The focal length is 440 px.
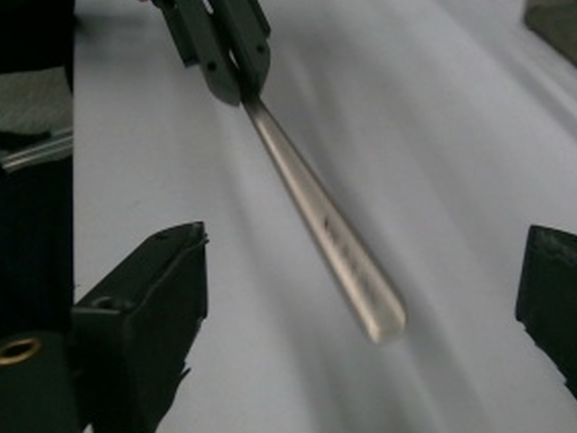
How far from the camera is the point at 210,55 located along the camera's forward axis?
15.1cm

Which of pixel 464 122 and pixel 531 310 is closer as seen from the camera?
pixel 531 310

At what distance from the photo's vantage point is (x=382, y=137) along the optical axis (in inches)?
8.36

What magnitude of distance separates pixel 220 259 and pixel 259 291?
0.081 feet

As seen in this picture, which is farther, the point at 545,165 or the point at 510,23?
the point at 510,23

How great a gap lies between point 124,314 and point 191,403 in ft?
0.361

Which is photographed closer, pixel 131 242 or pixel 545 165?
pixel 545 165

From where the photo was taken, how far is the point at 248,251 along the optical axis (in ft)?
0.626

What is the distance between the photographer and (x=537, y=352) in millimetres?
143

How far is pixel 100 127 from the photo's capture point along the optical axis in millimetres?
260

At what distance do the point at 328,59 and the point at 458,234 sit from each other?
134 mm

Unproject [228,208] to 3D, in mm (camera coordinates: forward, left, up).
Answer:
(207, 27, 4)

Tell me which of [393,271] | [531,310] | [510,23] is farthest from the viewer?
[510,23]

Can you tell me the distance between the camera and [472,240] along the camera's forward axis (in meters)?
0.172

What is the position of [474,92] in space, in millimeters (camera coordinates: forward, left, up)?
(217, -94, 63)

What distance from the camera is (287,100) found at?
0.792 feet

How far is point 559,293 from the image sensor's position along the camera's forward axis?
0.265 ft

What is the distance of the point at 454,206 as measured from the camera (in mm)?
182

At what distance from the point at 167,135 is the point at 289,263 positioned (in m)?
0.109

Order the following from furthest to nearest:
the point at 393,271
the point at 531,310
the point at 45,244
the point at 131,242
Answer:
the point at 45,244
the point at 131,242
the point at 393,271
the point at 531,310

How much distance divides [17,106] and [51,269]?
827mm

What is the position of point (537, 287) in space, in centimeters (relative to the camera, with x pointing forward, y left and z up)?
(8.7, -5.1, -1.5)

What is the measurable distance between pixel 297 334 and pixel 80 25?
29.4 centimetres
